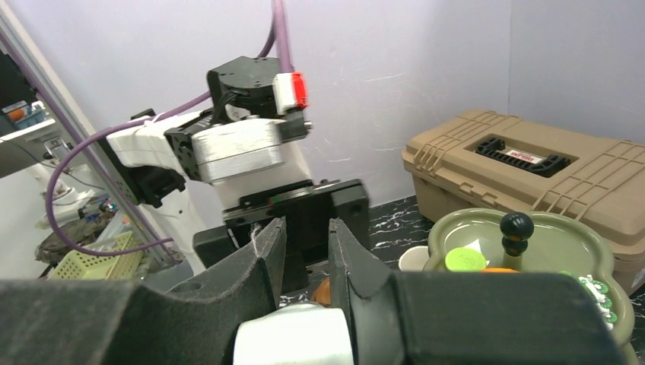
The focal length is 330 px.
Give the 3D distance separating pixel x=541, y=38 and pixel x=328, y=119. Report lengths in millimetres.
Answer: Close to 501 mm.
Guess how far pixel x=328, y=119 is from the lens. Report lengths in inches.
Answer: About 32.7 in from the camera.
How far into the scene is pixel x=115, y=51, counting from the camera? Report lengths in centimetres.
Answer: I'd estimate 68.8 cm.
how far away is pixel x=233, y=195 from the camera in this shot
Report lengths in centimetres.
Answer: Maybe 21.6 cm.
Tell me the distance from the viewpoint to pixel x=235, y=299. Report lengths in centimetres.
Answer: Somewhere near 6.5 cm.
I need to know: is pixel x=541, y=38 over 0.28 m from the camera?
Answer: yes
